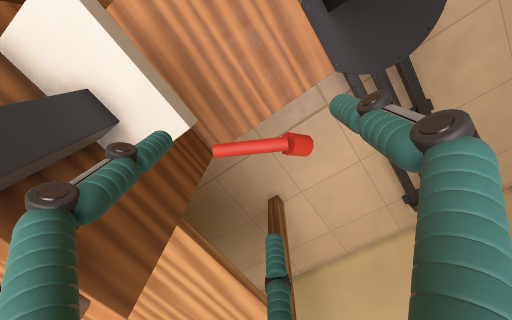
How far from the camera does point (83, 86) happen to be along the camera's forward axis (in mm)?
316

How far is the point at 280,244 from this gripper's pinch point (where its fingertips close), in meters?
0.069

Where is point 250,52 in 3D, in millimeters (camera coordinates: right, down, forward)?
(-14, -269, 552)

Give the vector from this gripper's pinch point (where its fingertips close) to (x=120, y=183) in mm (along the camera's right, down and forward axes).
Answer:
(-63, 4, -66)

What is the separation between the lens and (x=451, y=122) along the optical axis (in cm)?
6.2

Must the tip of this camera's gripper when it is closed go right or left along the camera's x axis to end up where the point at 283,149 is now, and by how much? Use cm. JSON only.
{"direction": "right", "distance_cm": 2.8}

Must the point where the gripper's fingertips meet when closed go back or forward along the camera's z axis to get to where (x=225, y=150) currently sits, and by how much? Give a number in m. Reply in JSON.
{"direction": "forward", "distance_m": 0.070}

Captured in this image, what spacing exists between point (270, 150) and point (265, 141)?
1.1 cm

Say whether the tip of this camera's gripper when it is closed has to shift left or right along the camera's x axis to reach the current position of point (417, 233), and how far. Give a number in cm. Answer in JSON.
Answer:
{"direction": "right", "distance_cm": 3.6}

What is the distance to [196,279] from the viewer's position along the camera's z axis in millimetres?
559

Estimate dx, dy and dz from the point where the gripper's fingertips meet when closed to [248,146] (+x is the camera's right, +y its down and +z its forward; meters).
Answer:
(-0.010, -0.021, 0.069)

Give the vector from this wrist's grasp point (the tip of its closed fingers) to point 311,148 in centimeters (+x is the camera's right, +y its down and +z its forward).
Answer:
(6.0, -2.0, 8.0)

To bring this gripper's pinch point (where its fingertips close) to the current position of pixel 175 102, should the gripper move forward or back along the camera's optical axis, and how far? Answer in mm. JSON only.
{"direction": "forward", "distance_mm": 173}

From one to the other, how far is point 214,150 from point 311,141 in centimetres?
10.8

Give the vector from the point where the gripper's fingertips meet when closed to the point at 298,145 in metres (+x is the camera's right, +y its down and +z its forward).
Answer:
(0.043, -0.022, 0.067)

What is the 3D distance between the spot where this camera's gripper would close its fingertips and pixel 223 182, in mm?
1135

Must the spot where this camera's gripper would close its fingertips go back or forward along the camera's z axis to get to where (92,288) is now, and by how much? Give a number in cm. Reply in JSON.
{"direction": "forward", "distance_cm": 8.1}

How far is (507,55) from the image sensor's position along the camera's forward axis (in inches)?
36.77

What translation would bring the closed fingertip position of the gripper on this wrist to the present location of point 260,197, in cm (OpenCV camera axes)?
(2.5, 21.6, 114.6)
